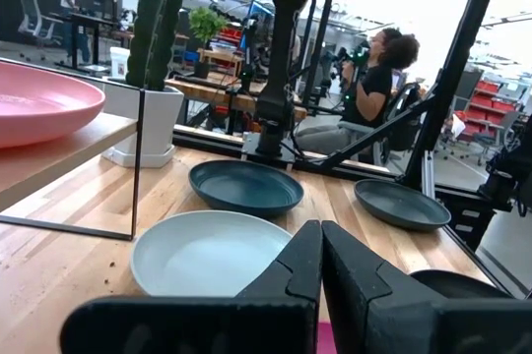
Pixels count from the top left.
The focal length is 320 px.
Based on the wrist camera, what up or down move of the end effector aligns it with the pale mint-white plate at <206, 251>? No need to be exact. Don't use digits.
down seventeen centimetres
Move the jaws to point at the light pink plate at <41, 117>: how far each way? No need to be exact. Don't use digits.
left sixteen centimetres, up three centimetres
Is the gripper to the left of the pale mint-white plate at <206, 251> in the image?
no
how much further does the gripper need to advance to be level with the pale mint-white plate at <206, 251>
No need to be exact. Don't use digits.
twenty-five centimetres
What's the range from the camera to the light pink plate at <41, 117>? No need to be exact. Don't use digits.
nineteen centimetres
